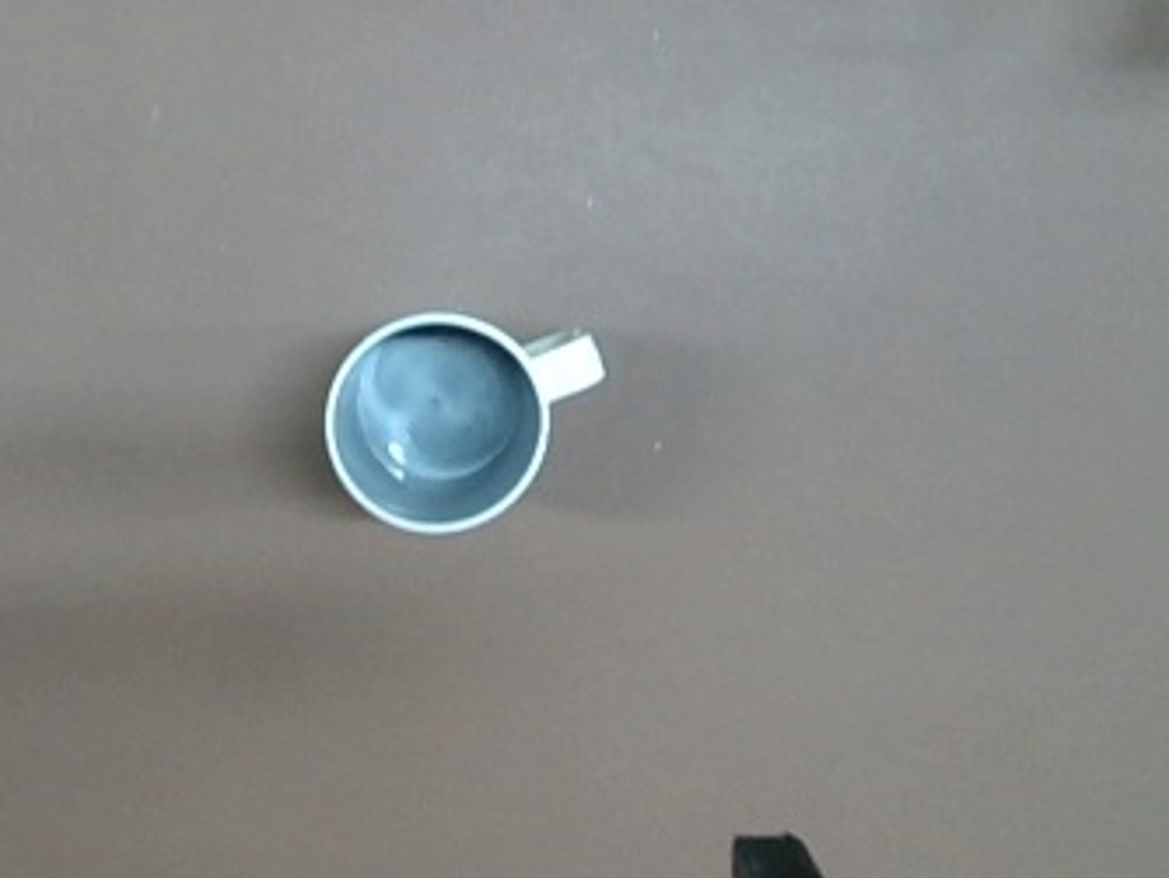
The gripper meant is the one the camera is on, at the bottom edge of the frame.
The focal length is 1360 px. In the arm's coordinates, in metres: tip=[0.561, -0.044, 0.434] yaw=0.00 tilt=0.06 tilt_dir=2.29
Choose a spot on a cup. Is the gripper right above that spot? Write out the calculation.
Cup: pixel (439, 400)
Going straight down, the gripper lands at: (433, 441)
Gap right in the image ≈ 0.002 m
Gap up in the image ≈ 0.018 m
Image right, in the arm's axes = (cos(yaw), sin(yaw)) = (cos(0.00), sin(0.00)) = (1.000, 0.000)
Image up, in the arm's axes = (-sin(yaw), cos(yaw)) = (0.000, 1.000)
Move = gap right · image right + gap up · image up = 0.002 · (1.000, 0.000) + 0.018 · (0.000, 1.000) = (0.002, 0.018) m
Goal = tip + move = (0.561, -0.044) + (0.002, 0.018) = (0.563, -0.026) m
Length of the move = √(0.002² + 0.018²) = 0.018 m
Lined up (within 0.02 m)? 0.018 < 0.02, so yes
